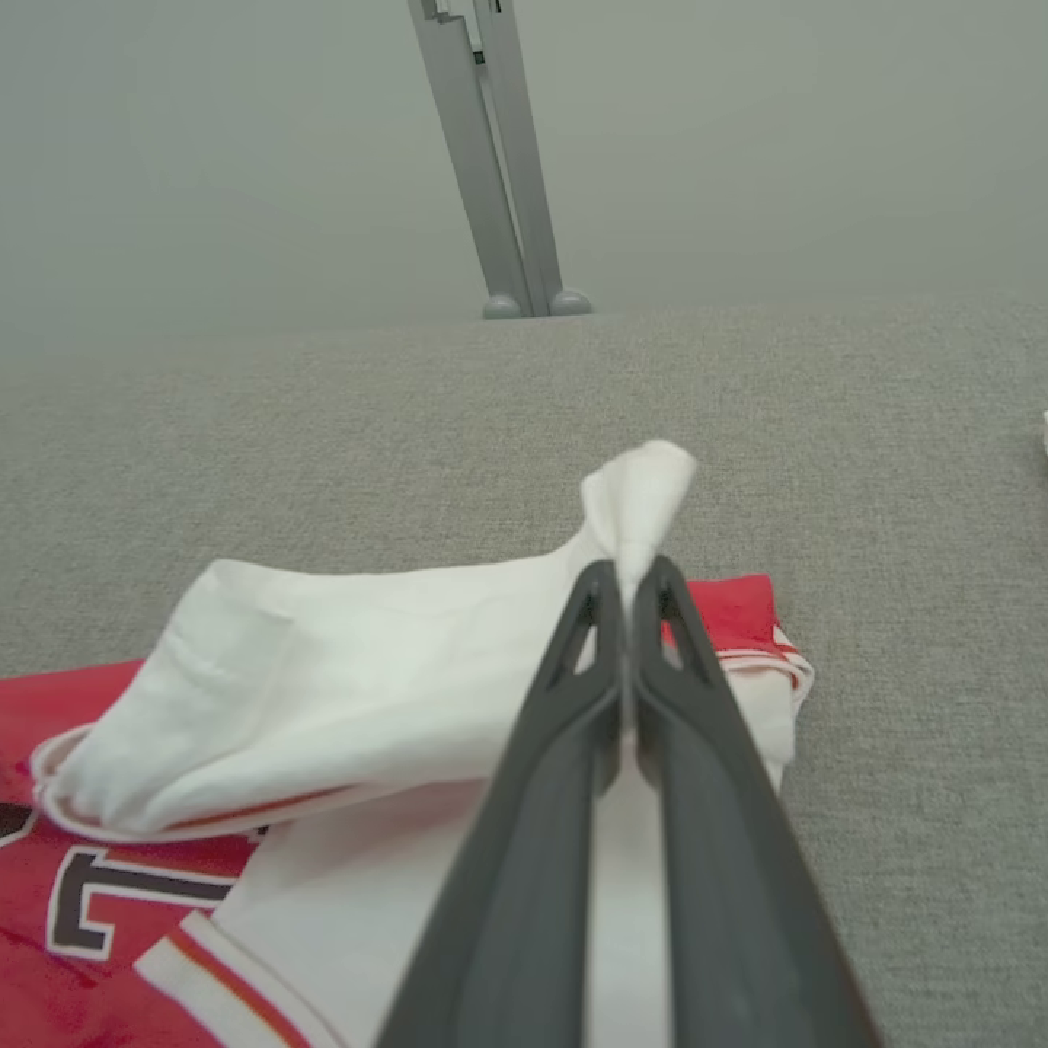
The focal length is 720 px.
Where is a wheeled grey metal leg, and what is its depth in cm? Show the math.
Pixel: (508, 216)
Edges: (452, 167), (536, 147)
Size in pixels = √((536 - 452)² + (167 - 147)²) = 86 px
True size ≈ 7.6 cm
Distance from the camera = focal length × true size / size in pixels = 720 × 7.6 / 86 = 63.6 cm
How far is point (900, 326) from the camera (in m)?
0.34
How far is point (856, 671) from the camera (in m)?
0.21
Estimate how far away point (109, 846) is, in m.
0.19
